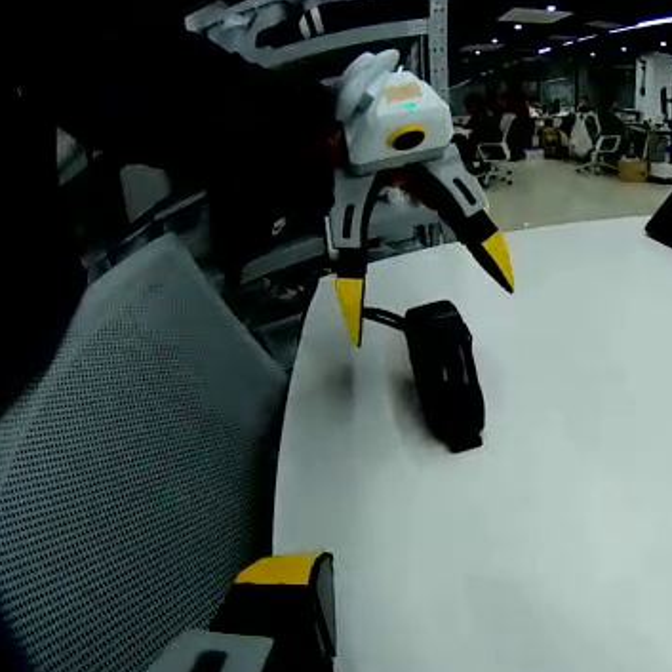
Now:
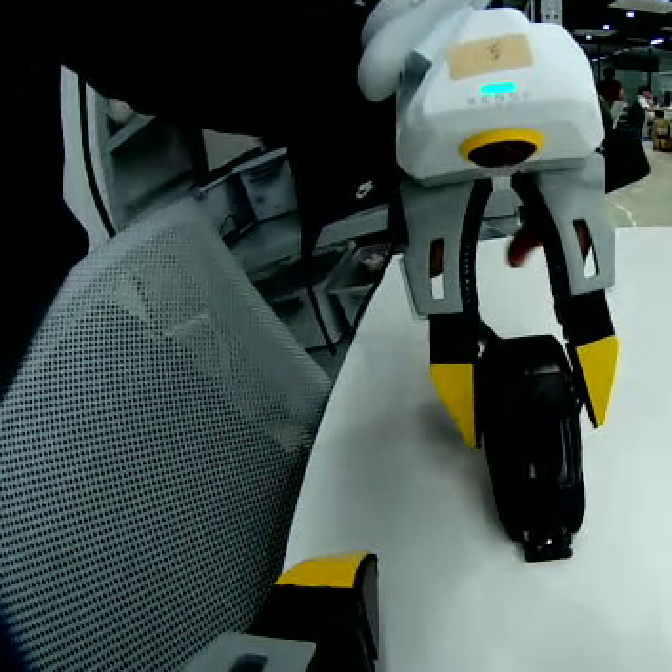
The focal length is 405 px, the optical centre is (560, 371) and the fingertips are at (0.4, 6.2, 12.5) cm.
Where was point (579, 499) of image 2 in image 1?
[479, 400]
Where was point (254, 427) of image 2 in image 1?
[226, 424]
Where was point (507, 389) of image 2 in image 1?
[421, 328]
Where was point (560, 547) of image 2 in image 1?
[473, 437]
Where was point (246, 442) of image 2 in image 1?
[221, 438]
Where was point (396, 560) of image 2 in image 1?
[357, 495]
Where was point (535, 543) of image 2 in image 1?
[455, 448]
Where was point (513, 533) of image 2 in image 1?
[438, 434]
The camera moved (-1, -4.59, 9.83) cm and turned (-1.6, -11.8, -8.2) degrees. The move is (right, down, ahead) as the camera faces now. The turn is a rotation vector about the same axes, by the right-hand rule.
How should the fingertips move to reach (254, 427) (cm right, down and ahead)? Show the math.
In image 1: (226, 424)
Lens distortion: too large to triangulate
Depth by eye ≈ 22.6 cm
Right of the camera ≈ -21.8 cm
Down from the camera ≈ 4.0 cm
Offset = (right, down, depth) − fingertips = (-21.8, 4.0, 22.6) − (0.4, 6.2, 12.5) = (-22.2, -2.2, 10.1) cm
Between the fingers? no
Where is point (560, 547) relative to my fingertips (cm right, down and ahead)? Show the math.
In image 1: (473, 437)
Lens distortion: too large to triangulate
Depth by eye ≈ 18.5 cm
Right of the camera ≈ 0.0 cm
Down from the camera ≈ 8.6 cm
Offset = (right, down, depth) − fingertips = (0.0, 8.6, 18.5) − (0.4, 6.2, 12.5) = (-0.4, 2.4, 6.0) cm
Between the fingers? no
